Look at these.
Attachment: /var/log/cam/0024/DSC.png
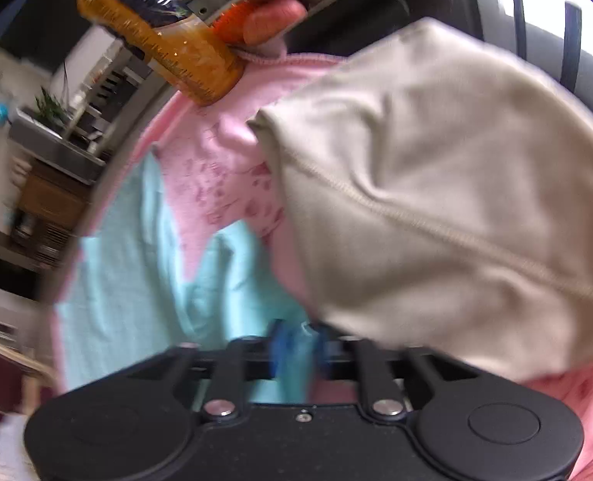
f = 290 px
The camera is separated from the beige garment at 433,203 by 0.12 metres.
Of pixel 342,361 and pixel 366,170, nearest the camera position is pixel 342,361.
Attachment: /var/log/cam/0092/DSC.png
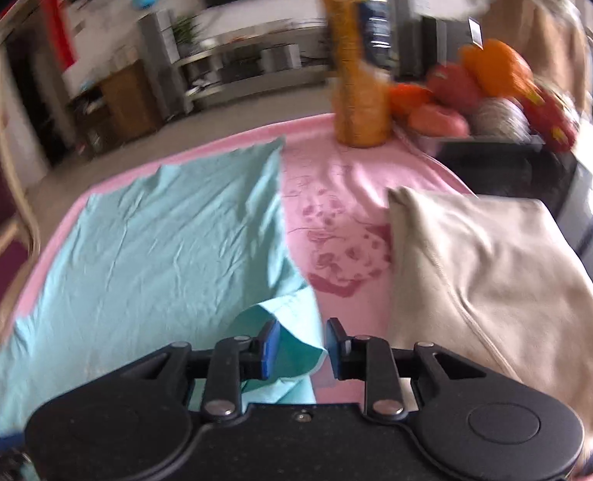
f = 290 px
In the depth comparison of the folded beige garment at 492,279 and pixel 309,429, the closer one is pixel 309,429.
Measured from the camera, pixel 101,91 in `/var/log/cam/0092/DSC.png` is 1.56 metres away.
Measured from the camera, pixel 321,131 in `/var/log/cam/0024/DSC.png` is 0.16 metres away.
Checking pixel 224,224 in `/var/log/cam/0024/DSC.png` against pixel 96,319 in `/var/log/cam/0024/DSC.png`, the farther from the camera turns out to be pixel 96,319 in `/var/log/cam/0024/DSC.png`.
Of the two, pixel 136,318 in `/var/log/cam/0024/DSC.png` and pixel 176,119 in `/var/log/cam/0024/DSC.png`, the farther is pixel 176,119 in `/var/log/cam/0024/DSC.png`.
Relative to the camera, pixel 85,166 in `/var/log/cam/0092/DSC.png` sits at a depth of 1.88 metres.
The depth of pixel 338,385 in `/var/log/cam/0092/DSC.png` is 0.17 metres.
